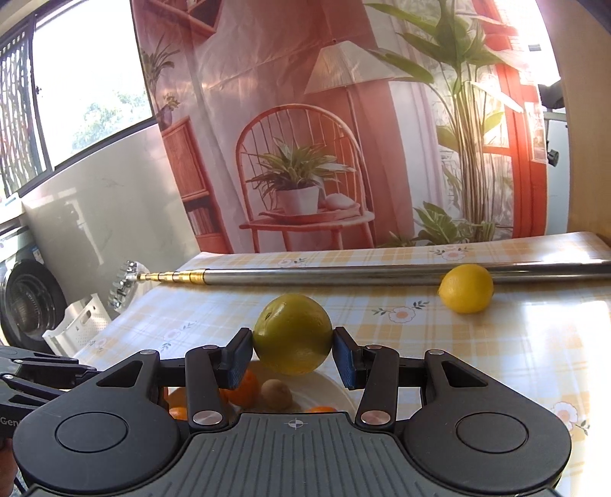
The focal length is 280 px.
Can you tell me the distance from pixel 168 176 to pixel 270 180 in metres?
0.65

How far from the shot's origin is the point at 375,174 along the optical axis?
705mm

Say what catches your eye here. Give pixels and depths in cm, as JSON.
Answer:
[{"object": "green fruit", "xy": [293, 332], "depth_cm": 13.1}]

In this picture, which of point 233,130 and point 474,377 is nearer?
point 474,377

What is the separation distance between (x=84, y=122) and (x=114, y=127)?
212mm

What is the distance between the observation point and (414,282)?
342 millimetres

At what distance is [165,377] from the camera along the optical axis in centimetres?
8.8

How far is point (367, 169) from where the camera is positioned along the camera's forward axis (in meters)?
0.71

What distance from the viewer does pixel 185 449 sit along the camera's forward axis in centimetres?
4.5

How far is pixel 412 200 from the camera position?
27.28 inches

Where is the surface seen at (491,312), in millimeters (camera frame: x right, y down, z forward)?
(221, 51, 259)

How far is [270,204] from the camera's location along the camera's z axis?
0.90m

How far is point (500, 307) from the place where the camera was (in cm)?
26.1

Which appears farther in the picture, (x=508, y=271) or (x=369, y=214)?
(x=369, y=214)

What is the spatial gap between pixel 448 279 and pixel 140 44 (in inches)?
51.34

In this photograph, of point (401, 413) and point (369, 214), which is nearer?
point (401, 413)

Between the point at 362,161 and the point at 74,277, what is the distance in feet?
4.79

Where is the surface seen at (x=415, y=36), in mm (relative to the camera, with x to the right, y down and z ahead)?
(288, -541, 460)
